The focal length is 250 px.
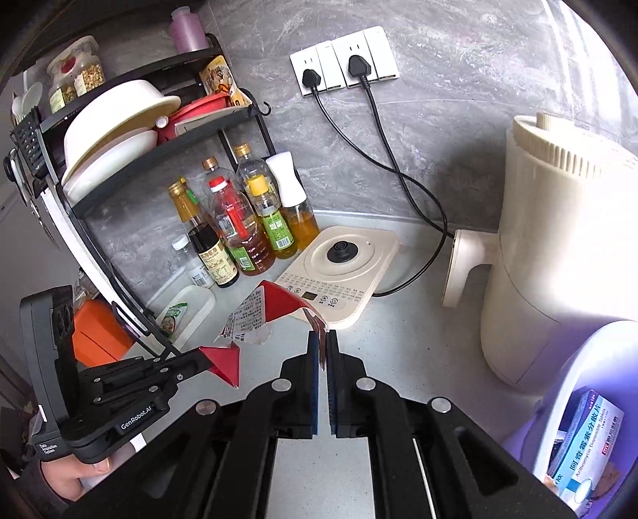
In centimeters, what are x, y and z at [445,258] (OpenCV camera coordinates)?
(22.3, -2.8, 39.2)

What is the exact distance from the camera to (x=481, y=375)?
0.230m

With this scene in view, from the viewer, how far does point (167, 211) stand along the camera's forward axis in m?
0.474

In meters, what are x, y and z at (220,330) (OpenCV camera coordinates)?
(-0.184, 0.106, 0.423)

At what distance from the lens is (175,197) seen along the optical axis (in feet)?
1.290

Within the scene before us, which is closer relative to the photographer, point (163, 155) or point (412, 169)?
point (163, 155)

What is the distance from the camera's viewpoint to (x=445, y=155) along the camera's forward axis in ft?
1.002

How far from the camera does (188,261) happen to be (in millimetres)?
501

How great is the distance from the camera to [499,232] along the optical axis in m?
0.210

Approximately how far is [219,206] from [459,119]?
0.440 m

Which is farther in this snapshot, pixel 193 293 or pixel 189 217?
pixel 193 293

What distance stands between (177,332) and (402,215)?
491 millimetres

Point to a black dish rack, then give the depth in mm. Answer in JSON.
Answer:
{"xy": [132, 169], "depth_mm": 256}

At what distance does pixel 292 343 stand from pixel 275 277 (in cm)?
17.5

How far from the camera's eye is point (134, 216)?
1.348ft

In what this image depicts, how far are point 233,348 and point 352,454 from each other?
0.179 m

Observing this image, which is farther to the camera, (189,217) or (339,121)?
(189,217)

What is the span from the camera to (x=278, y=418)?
0.222 ft
